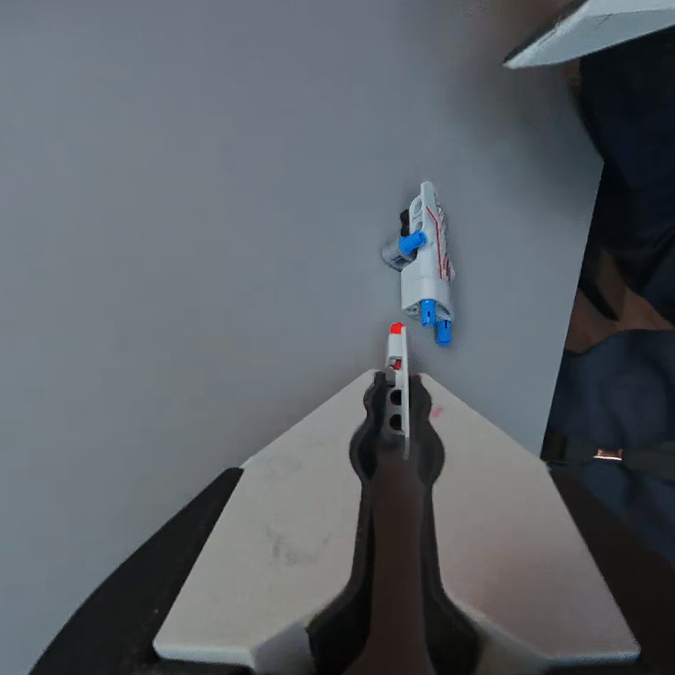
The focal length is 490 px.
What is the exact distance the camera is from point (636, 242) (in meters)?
0.411

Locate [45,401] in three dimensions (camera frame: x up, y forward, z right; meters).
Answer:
(-0.016, 0.107, -0.057)

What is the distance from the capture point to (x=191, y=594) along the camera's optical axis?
69mm

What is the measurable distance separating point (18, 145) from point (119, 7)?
0.171 feet

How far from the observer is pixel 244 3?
18.0 cm

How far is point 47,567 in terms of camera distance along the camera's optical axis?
0.096 m

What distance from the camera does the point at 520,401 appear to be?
0.681 feet

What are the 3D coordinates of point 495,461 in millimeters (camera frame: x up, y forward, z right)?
(-26, 91, 32)

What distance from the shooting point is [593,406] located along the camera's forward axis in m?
0.292

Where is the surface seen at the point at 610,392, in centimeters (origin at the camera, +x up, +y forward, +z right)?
(-3.9, 29.4, 17.8)

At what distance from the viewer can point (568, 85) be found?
35.1cm

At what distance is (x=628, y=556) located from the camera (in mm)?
67

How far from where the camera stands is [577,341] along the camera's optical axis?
1.559 feet
